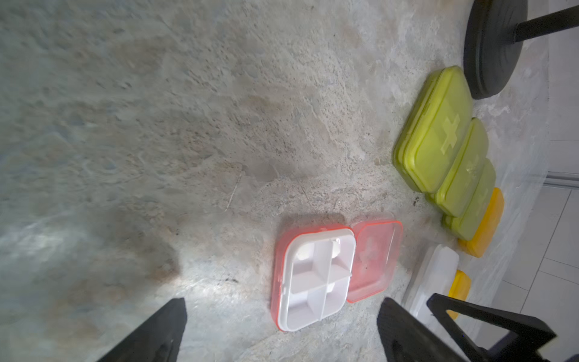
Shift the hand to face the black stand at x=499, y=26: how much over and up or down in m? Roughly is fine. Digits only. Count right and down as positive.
[0.22, -0.13]
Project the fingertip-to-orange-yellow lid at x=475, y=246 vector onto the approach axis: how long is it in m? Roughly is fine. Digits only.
0.17
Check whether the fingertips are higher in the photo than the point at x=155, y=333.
yes
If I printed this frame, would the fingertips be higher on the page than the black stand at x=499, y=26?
no
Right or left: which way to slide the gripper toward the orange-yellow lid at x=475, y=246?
right
